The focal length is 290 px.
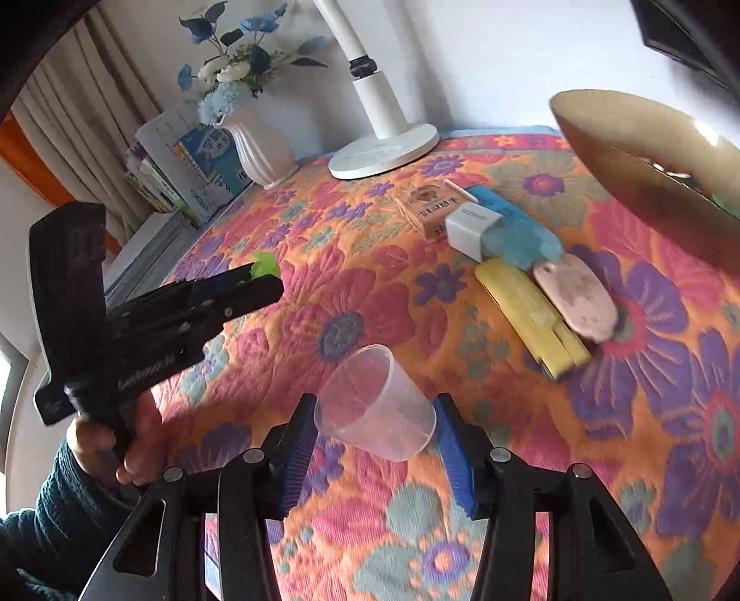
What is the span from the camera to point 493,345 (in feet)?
0.437

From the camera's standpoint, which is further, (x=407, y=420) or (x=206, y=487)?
(x=407, y=420)

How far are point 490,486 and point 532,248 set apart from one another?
0.120m

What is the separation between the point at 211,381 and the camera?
0.197 metres

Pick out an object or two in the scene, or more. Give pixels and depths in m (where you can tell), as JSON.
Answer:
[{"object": "clear plastic cup", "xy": [366, 384]}, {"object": "green toy", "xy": [265, 266], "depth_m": 0.181}]

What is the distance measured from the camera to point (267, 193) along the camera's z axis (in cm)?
41.5

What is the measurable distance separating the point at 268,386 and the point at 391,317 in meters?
0.089

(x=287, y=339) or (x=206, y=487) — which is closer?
(x=206, y=487)

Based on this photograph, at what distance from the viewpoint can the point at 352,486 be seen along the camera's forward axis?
0.383 ft

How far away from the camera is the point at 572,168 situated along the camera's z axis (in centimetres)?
19.0

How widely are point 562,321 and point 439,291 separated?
75mm

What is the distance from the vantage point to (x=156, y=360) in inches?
3.96

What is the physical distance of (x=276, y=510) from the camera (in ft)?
0.199

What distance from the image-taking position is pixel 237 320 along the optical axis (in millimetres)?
231

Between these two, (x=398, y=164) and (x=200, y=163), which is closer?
(x=398, y=164)

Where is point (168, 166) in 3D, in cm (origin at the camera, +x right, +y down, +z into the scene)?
(-44.7, -35.4, 42.7)

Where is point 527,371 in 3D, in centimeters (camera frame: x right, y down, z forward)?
(7.2, 2.0, 11.8)

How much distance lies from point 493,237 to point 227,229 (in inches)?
15.85
